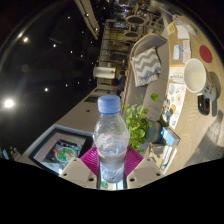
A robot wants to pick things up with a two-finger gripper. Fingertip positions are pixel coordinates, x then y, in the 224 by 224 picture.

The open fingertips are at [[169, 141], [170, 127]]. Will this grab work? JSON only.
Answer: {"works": false, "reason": "blocked"}

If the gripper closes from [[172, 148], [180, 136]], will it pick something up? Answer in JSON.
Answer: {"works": false, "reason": "off_balance"}

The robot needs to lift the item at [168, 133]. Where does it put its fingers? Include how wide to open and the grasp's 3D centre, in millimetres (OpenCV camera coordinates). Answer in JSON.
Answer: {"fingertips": [[174, 130], [174, 148]], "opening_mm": 81, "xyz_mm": [272, 121, 295]}

